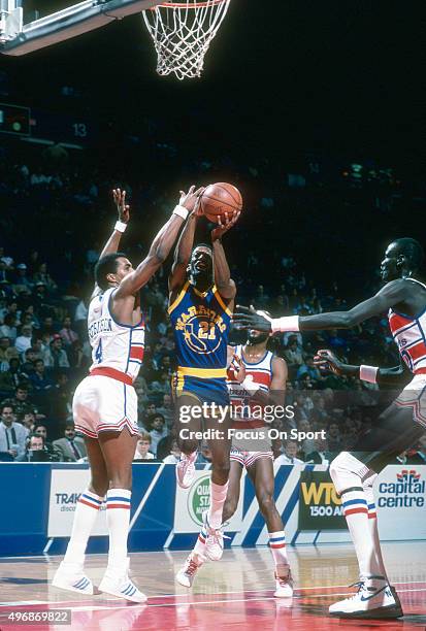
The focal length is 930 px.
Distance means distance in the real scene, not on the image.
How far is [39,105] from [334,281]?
8.38 m

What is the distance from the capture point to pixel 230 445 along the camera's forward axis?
763 centimetres

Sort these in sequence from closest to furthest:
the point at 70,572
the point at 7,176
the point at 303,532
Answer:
the point at 70,572
the point at 303,532
the point at 7,176

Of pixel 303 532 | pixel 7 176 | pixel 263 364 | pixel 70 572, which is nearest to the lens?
pixel 70 572

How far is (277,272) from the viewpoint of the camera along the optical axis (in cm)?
2236

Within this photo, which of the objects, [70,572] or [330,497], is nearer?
[70,572]

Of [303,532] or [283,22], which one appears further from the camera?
[283,22]

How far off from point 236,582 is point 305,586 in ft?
2.12

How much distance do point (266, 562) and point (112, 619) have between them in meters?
4.80

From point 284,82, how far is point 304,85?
0.55m

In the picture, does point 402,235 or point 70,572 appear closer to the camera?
point 70,572

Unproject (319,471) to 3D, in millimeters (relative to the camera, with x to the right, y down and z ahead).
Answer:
(1553, 2284, 13602)

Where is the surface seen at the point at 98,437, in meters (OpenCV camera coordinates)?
(-0.83, 0.89, 6.78)

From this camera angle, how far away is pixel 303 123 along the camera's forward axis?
25.8 m

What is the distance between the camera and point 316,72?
78.7ft

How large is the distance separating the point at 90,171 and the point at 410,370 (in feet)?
49.2

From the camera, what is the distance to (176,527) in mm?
12312

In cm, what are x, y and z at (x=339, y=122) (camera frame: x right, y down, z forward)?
(356, -542, 2609)

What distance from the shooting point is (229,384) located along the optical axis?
30.3ft

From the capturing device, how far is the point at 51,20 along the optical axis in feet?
26.3

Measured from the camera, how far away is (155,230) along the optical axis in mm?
20953

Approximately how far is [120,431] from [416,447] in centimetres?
1203

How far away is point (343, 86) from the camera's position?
24422mm
